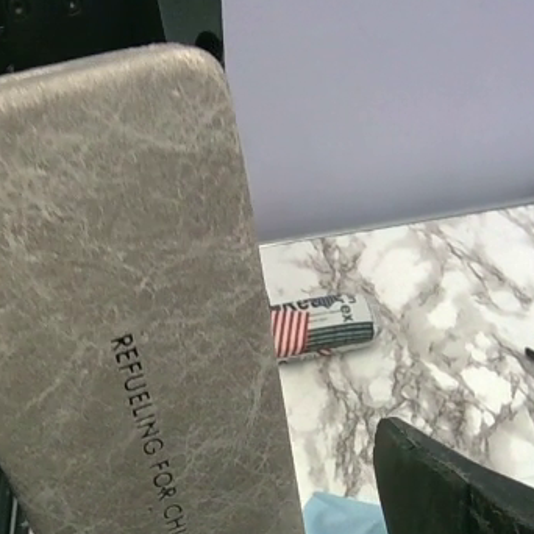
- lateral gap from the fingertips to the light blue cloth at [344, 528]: 11.4 cm to the right
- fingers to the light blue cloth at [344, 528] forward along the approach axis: 13.6 cm
